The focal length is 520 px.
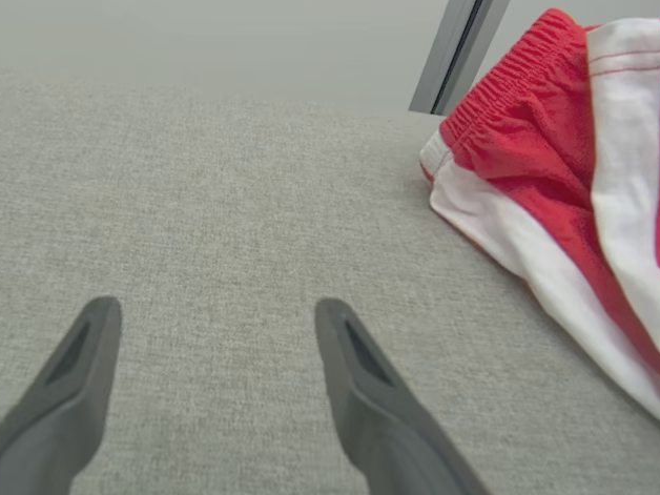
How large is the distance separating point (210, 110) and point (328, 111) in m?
0.076

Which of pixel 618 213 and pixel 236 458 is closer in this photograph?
pixel 236 458

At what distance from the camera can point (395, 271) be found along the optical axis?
0.687 feet

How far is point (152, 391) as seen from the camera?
5.59 inches

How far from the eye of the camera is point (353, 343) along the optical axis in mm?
93

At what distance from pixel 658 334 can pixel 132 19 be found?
23.59 inches

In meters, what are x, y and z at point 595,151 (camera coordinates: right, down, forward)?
(0.096, -0.035, 0.210)

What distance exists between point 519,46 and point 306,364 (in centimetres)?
15.1

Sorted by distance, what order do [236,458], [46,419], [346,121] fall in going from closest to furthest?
1. [46,419]
2. [236,458]
3. [346,121]

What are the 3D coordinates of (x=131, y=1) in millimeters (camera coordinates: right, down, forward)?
(-225, -283, 570)

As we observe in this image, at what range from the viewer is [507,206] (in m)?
0.222

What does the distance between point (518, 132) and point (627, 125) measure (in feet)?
0.116

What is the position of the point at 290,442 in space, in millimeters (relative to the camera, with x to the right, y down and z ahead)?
(-11, 54, 141)

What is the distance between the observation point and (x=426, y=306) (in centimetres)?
19.7

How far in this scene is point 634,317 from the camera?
0.629 feet

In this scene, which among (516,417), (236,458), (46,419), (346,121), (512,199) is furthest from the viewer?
(346,121)

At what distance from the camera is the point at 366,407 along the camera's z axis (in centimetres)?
8.0

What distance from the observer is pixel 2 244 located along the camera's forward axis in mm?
171

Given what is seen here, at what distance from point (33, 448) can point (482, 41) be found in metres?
0.678

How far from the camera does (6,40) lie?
1.894 ft

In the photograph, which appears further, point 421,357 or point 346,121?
point 346,121

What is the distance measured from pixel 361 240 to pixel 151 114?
14.4 centimetres

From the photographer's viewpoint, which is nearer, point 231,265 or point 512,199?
point 231,265
